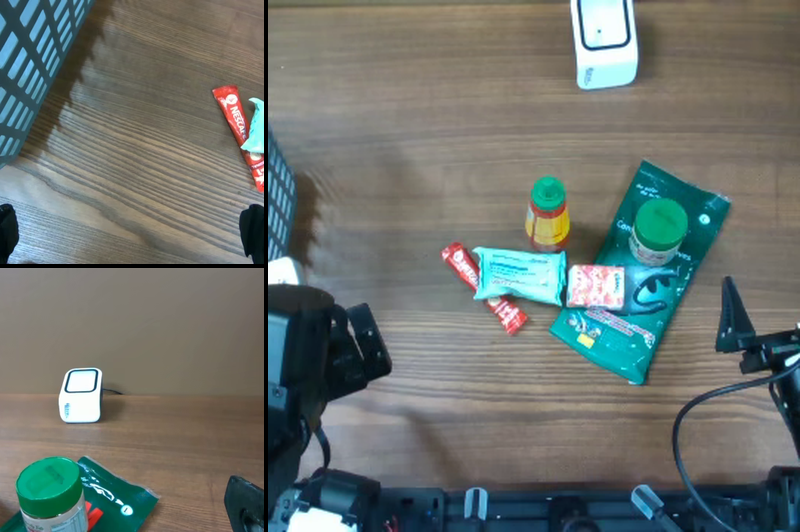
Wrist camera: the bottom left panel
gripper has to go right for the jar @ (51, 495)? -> No
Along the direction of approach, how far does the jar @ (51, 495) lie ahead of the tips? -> ~9.0 cm
